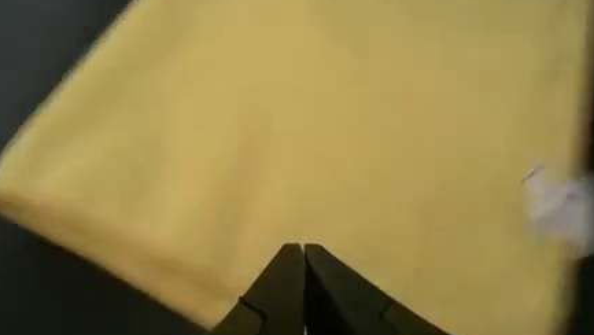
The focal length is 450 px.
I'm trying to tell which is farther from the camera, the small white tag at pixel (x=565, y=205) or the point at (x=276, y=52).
The point at (x=276, y=52) is farther.
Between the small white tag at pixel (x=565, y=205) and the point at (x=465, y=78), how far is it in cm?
approx 6.0 cm
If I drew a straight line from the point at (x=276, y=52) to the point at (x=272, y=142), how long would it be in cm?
Straight line: 4.5 cm.
